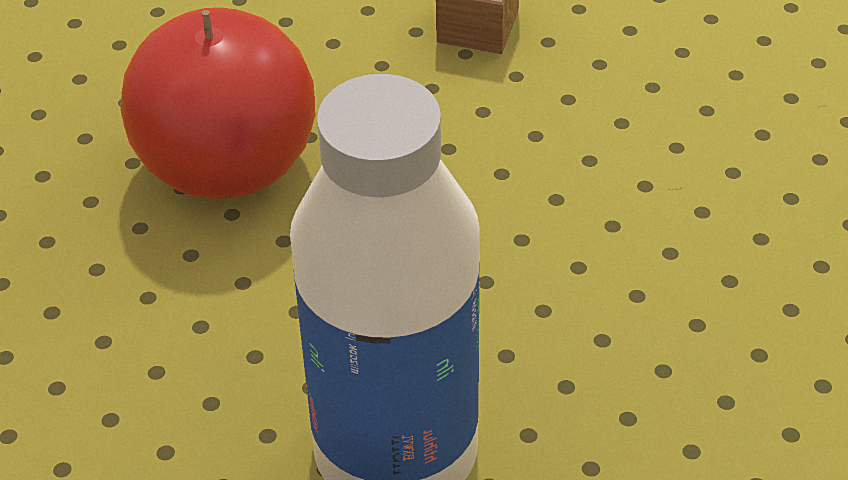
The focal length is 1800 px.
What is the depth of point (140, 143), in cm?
58.1
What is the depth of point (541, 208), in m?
0.604
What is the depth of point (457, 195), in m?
0.460
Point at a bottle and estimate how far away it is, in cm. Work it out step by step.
Location: (388, 290)
Endpoints: (294, 277), (479, 277)
Size in pixels = 479 - 294 = 185 px
Physical size ~ 4.8 cm
Depth = focal length * physical size / size in pixels = 1800 * 4.8 / 185 = 46.7 cm
